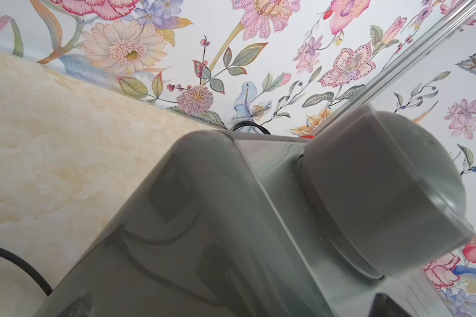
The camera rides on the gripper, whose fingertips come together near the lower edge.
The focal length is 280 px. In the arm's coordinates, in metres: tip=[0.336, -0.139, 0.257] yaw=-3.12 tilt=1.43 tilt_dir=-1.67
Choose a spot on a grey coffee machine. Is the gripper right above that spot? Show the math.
Grey coffee machine: at (213, 306)
Where the gripper would land: (233, 312)
Offset right in the picture: about -0.006 m
Offset up in the picture: about 0.001 m
Picture right, in the arm's axes = (cos(yaw), sin(yaw)) = (cos(-3.12), sin(-3.12)) = (-1.000, -0.022)
Picture up, in the arm's axes = (-sin(yaw), cos(yaw)) = (0.022, -1.000)
Move = offset right * picture right + offset up * picture up = -0.006 * (-1.000, -0.022) + 0.001 * (0.022, -1.000) = (0.006, -0.001) m
Target = tip + move = (0.336, -0.139) + (0.006, -0.001) = (0.342, -0.140) m
Distance to move = sqrt(0.006^2 + (-0.001)^2) = 0.006 m
Lined up (within 0.02 m)? 0.006 < 0.02, so yes
